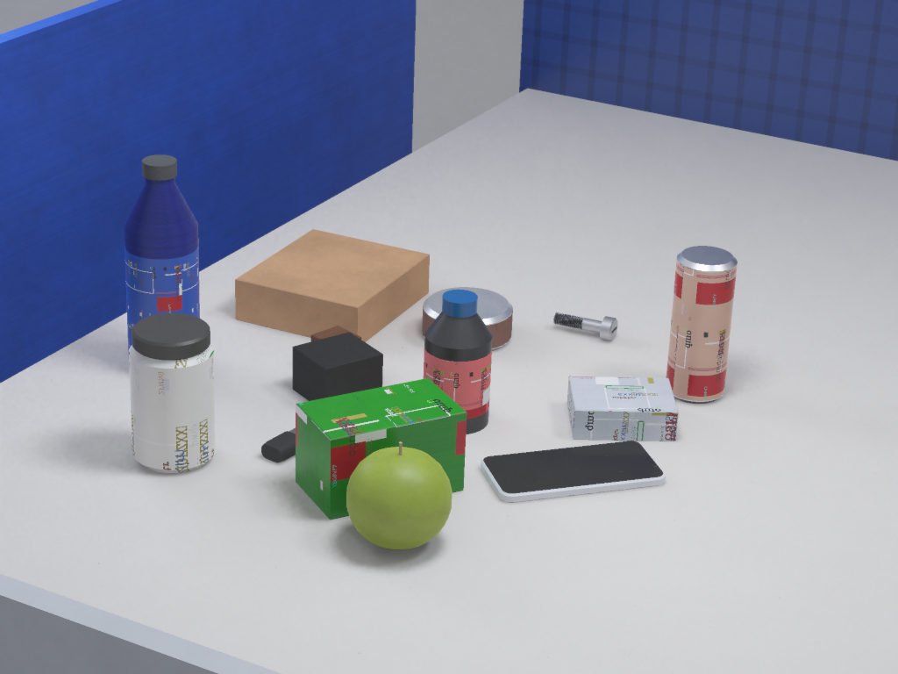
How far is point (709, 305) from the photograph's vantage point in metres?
1.765

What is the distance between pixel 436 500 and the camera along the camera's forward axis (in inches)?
60.19

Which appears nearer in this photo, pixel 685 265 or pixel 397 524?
pixel 397 524

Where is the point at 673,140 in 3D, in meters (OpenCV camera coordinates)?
(0.273, -0.239, 2.464)

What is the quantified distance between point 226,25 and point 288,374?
624 mm

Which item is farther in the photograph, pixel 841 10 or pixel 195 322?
pixel 841 10

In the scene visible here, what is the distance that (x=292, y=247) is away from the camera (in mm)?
1999

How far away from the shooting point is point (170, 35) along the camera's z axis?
2.218m

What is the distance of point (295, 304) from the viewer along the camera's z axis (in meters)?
1.902

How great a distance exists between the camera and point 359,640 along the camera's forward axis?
4.737ft

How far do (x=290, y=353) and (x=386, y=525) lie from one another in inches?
15.30

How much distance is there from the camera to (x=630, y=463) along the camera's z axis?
66.28 inches

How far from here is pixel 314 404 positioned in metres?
1.621

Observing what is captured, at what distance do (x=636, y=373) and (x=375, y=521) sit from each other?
42.1 centimetres

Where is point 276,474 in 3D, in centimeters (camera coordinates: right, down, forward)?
(-14.2, 11.3, 166.3)

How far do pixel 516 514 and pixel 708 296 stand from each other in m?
0.286

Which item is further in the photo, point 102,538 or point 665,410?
point 665,410
